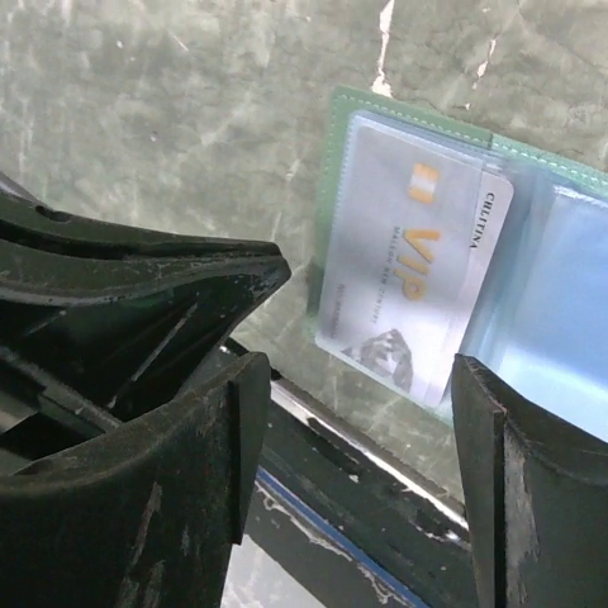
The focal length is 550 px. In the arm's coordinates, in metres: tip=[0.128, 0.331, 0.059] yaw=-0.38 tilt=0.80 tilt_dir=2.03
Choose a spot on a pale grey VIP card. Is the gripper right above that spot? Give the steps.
Pale grey VIP card: pixel (395, 272)
Where the gripper would land: (442, 322)
Gap right in the picture ≈ -0.018 m
Gap up in the picture ≈ 0.013 m
Picture right, in the arm's axes = (cos(yaw), sin(yaw)) = (cos(-0.38), sin(-0.38)) = (0.929, -0.371)
Picture up, in the arm's axes = (-sin(yaw), cos(yaw)) = (0.371, 0.929)
Move = gap right × picture right + gap up × picture up = -0.018 × (0.929, -0.371) + 0.013 × (0.371, 0.929) = (-0.012, 0.019) m
New position = tip + move = (0.128, 0.331) + (-0.012, 0.019) = (0.116, 0.350) m
Distance to move = √((-0.012)² + 0.019²) = 0.022 m
Lined up (within 0.02 m)? 0.022 ≥ 0.02, so no
